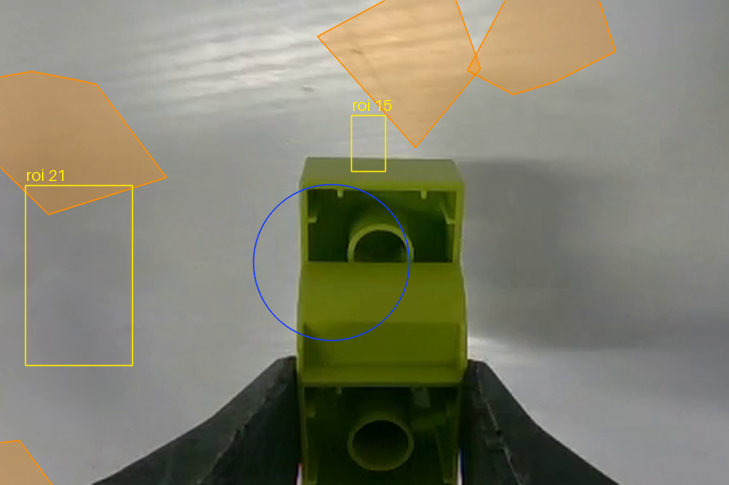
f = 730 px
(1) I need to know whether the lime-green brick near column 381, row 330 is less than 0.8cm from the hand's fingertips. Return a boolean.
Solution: false
